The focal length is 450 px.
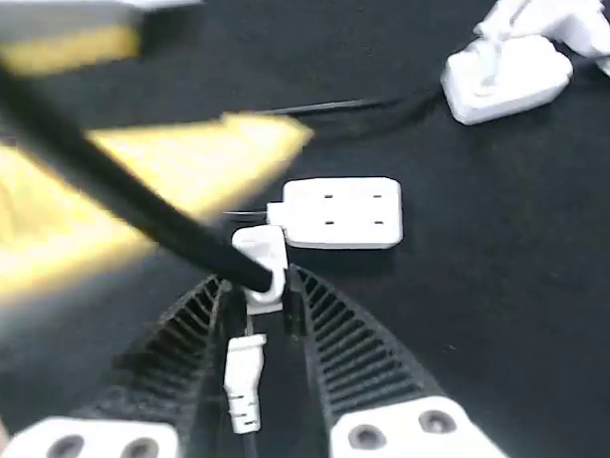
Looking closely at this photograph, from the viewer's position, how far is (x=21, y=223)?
0.207 ft

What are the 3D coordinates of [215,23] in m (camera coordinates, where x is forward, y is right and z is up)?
(0.248, -0.050, 0.114)

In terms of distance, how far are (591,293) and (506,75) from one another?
104 mm

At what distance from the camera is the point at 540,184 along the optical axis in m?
0.218

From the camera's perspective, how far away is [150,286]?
207mm

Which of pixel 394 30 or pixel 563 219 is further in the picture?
pixel 394 30

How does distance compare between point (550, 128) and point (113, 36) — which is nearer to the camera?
point (113, 36)

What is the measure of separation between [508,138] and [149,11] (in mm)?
185

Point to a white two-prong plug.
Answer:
(259, 251)

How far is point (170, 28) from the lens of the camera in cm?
10.4

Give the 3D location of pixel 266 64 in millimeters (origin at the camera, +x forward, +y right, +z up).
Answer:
(240, -21, 88)

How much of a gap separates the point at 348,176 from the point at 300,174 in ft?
0.078

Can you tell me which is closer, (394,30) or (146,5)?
(146,5)

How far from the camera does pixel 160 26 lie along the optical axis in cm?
10.2

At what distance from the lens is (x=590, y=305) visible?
0.201 m

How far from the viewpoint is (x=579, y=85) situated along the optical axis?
23.3 cm

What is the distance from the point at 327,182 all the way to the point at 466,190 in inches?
2.73

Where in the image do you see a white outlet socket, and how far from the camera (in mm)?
(337, 214), 194 mm

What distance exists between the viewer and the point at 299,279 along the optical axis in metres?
0.125
